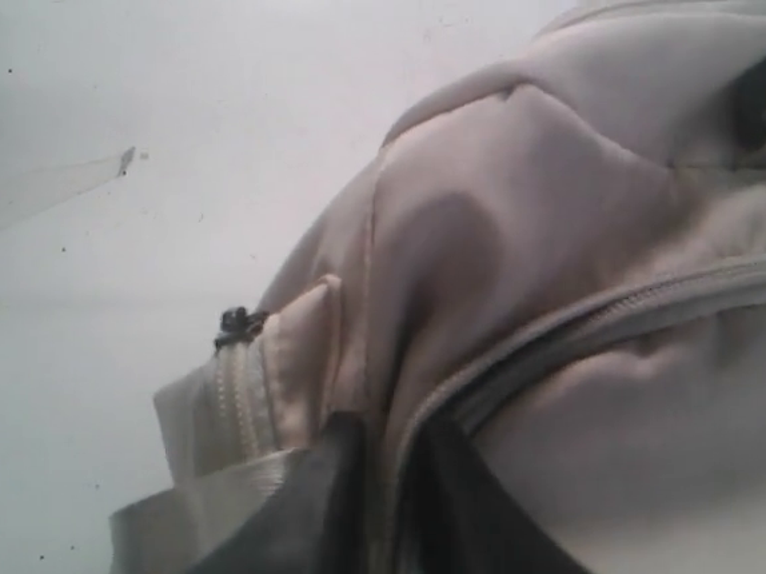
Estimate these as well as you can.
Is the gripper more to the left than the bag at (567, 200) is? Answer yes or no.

Yes.

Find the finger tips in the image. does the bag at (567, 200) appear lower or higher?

In the image, the bag at (567, 200) appears higher than the finger tips.

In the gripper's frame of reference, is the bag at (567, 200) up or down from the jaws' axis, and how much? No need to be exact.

Around 42 millimeters up, I think.

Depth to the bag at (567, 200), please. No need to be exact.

Roughly 136 millimeters.

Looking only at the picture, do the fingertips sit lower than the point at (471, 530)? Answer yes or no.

No.

